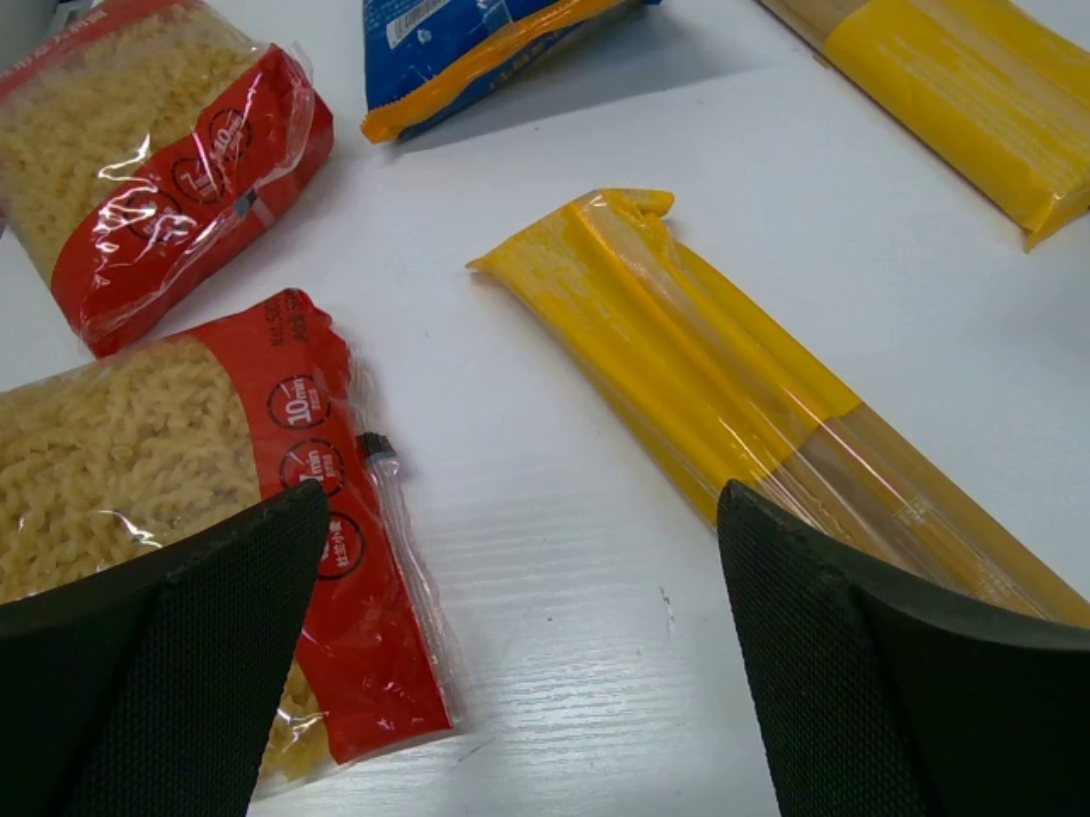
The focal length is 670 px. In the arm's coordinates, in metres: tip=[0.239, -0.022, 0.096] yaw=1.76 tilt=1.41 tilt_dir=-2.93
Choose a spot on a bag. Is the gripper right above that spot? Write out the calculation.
Bag: pixel (160, 135)
Going straight down, the gripper lands at: (552, 599)
Gap right in the image ≈ -0.169 m
Gap up in the image ≈ 0.190 m
Image right, in the arm's axes = (cos(yaw), sin(yaw)) = (cos(1.76), sin(1.76)) = (-0.188, 0.982)
Image up, in the arm's axes = (-sin(yaw), cos(yaw)) = (-0.982, -0.188)
Move = gap right * image right + gap up * image up = -0.169 * (-0.188, 0.982) + 0.190 * (-0.982, -0.188) = (-0.155, -0.202) m
New position = tip + move = (0.239, -0.022) + (-0.155, -0.202) = (0.084, -0.224) m
Distance to move = sqrt((-0.155)^2 + (-0.202)^2) = 0.255 m
Lined up (within 0.02 m)? 0.255 >= 0.02, so no
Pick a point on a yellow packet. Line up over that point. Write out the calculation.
Yellow packet: pixel (717, 390)
Going straight down, the gripper lands at: (552, 599)
Gap right in the image ≈ 0.058 m
Gap up in the image ≈ 0.060 m
Image right, in the arm's axes = (cos(yaw), sin(yaw)) = (cos(1.76), sin(1.76)) = (-0.188, 0.982)
Image up, in the arm's axes = (-sin(yaw), cos(yaw)) = (-0.982, -0.188)
Move = gap right * image right + gap up * image up = 0.058 * (-0.188, 0.982) + 0.060 * (-0.982, -0.188) = (-0.070, 0.046) m
New position = tip + move = (0.239, -0.022) + (-0.070, 0.046) = (0.169, 0.024) m
Distance to move = sqrt((-0.070)^2 + 0.046^2) = 0.084 m
Already lined up (within 0.02 m)? 0.084 >= 0.02, so no
